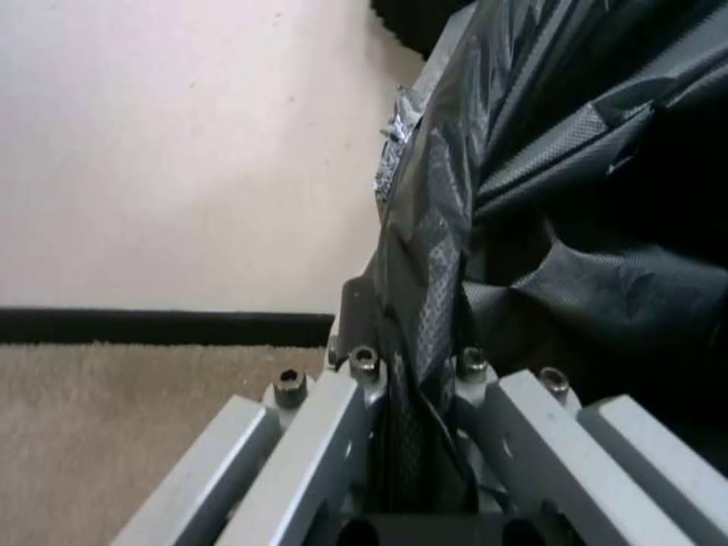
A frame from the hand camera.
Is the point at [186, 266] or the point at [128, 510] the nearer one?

point at [128, 510]

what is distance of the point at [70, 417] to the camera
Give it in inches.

20.0

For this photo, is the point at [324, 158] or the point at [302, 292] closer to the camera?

point at [324, 158]

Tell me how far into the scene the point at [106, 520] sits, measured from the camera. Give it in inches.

17.7

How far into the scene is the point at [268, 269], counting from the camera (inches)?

22.9

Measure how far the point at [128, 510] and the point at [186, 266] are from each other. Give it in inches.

9.9

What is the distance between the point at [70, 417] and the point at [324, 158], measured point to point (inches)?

17.4

